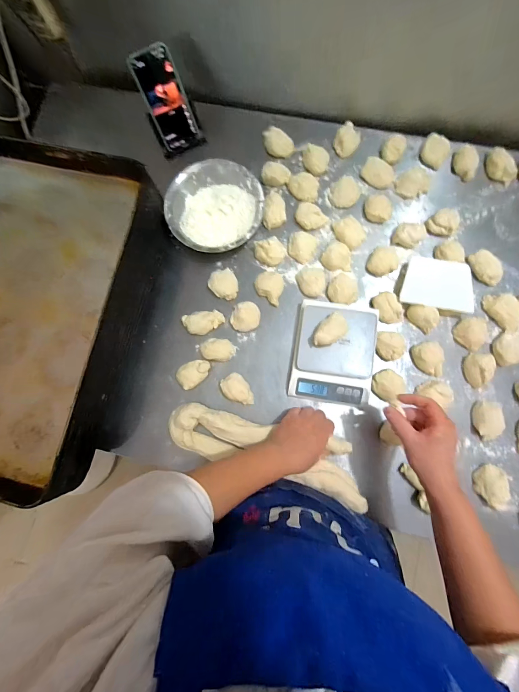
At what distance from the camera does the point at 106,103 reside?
2.490 ft

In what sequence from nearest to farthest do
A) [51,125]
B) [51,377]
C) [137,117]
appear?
[51,377] → [51,125] → [137,117]

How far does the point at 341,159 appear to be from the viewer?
0.668 meters

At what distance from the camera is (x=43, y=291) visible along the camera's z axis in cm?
59.8

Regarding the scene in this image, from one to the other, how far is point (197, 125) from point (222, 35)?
0.181 m

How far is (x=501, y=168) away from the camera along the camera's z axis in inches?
24.49

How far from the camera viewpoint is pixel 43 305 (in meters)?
0.593

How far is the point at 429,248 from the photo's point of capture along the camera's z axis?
0.639m

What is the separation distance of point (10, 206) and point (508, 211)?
0.997 meters

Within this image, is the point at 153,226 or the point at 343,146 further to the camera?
the point at 343,146

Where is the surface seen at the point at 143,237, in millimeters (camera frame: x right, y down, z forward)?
(-214, -200, 577)

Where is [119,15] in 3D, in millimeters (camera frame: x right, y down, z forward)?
(-283, -667, 631)

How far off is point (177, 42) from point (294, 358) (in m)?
0.709

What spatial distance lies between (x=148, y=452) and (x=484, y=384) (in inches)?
25.32

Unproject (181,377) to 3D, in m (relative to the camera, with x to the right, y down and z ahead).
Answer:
(-0.149, 0.060, 0.598)

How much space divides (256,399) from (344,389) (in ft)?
0.552

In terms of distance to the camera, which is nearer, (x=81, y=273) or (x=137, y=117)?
(x=81, y=273)

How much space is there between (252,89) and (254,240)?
365 mm

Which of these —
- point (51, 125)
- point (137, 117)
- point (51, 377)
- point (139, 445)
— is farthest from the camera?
point (137, 117)

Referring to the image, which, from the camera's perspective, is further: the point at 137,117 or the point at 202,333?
the point at 137,117

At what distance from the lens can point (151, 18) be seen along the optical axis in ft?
2.077

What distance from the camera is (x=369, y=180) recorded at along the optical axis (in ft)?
2.123

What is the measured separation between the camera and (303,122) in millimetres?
684
